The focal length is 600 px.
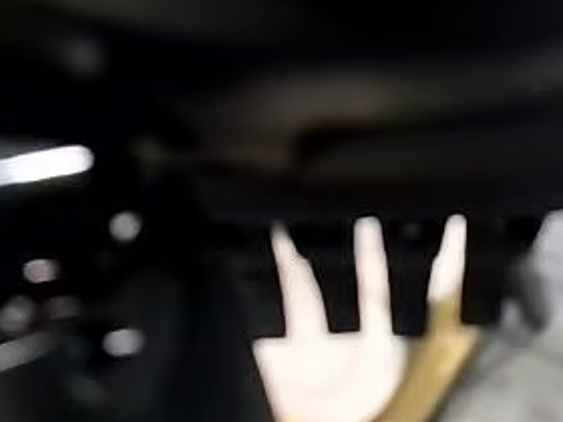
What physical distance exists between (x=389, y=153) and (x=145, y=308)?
0.026 m

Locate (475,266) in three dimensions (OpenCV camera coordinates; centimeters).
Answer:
(4.2, 1.1, 12.7)

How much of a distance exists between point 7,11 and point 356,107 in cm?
2.5

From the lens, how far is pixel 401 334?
0.151 m

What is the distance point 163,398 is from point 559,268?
63.5 centimetres

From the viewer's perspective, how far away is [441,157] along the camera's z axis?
0.184ft

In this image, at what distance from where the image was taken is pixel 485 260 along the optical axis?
0.412ft

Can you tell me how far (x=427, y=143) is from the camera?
0.054 metres

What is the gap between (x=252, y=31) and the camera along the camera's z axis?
4.7 centimetres

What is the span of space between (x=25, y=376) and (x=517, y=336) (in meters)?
0.618

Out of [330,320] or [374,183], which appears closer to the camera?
[374,183]

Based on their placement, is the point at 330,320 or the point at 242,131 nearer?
the point at 242,131

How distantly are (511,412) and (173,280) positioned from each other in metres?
0.594

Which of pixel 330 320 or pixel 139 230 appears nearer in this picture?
pixel 139 230

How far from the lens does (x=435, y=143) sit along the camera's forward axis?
0.178ft

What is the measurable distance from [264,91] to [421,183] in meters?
0.019

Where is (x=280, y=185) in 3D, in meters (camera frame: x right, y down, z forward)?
(0.000, -0.002, 0.061)

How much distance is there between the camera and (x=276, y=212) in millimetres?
67

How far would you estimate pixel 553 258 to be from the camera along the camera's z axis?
614 mm

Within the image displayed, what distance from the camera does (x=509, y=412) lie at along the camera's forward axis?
56.4 cm

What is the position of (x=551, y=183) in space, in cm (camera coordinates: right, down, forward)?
(2.7, -0.3, 5.8)
